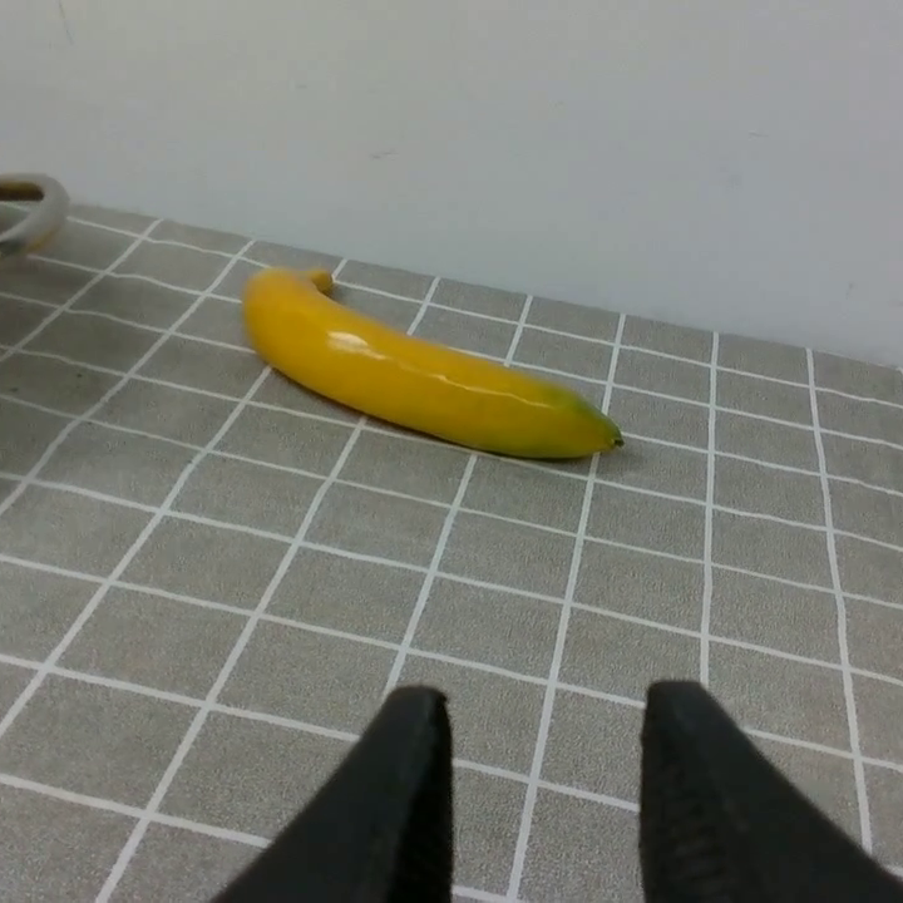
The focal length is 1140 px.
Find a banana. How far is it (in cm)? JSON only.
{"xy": [418, 384], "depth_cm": 46.3}
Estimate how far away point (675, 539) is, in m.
0.44
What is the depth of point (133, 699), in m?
0.34
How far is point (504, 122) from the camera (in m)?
0.56
